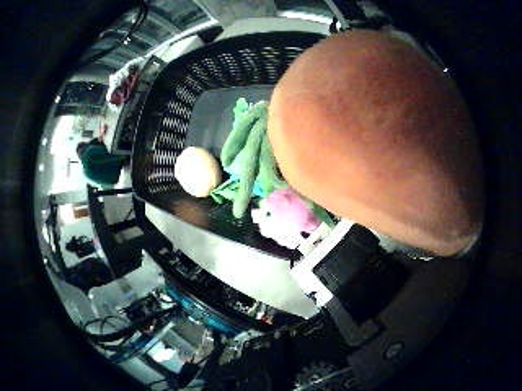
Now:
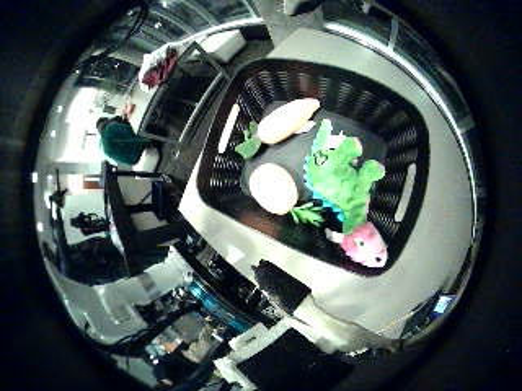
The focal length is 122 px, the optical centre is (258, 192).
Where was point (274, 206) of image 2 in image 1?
[196, 188]
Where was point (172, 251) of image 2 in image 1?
[143, 254]
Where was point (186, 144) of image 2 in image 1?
hidden
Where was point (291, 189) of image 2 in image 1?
[205, 169]
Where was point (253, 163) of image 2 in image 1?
hidden
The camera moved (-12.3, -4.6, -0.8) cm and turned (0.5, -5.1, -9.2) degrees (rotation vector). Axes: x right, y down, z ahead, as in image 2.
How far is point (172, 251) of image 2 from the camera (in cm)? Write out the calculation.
Same point in image 1: (143, 254)
Lens distortion: too large to triangulate
Depth ≈ 36.8 cm
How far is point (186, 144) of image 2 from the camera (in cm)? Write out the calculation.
Same point in image 1: hidden, so can't triangulate
Depth ≈ 133.6 cm
